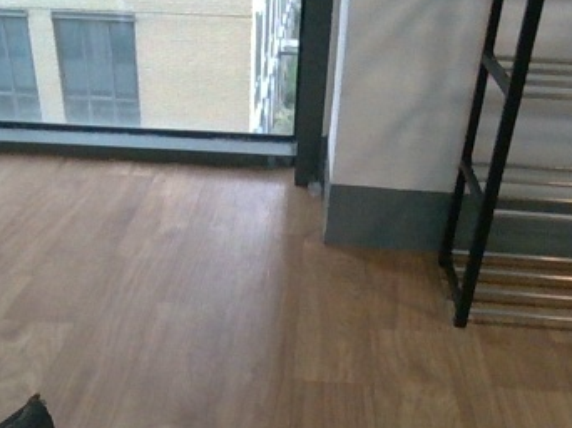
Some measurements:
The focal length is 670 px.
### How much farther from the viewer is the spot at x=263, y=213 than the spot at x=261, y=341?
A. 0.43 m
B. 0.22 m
A. 0.43 m

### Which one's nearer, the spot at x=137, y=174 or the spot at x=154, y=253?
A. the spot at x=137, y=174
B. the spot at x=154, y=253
B. the spot at x=154, y=253

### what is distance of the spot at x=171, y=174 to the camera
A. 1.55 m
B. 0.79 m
A. 1.55 m

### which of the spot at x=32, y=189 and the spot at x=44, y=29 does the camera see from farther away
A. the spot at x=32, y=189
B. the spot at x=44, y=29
B. the spot at x=44, y=29

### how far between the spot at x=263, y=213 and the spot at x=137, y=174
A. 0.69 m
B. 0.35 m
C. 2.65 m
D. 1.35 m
B. 0.35 m

